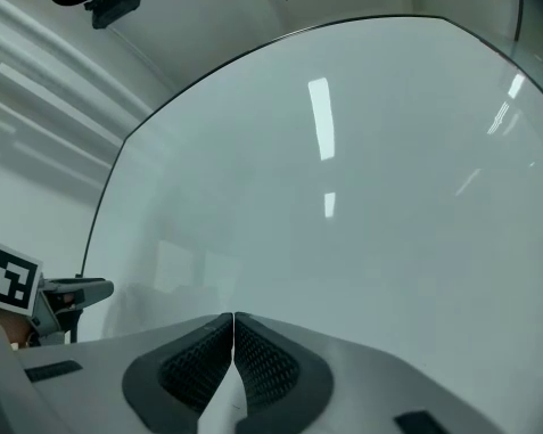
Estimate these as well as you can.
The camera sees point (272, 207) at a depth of 18 centimeters.
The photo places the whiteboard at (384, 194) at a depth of 15 centimeters.
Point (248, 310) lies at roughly 14 centimeters from the camera.
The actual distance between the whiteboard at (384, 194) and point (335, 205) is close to 5 centimeters.
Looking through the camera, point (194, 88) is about 41 centimeters away.
